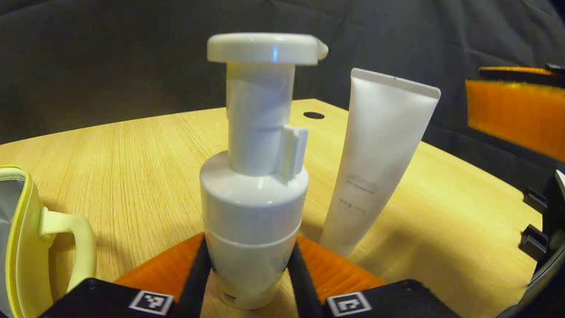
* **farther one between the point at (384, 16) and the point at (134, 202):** The point at (384, 16)
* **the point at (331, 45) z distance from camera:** 65 cm
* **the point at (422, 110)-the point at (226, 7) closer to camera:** The point at (422, 110)
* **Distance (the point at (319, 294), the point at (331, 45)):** 75 cm
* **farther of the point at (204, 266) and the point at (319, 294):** The point at (204, 266)
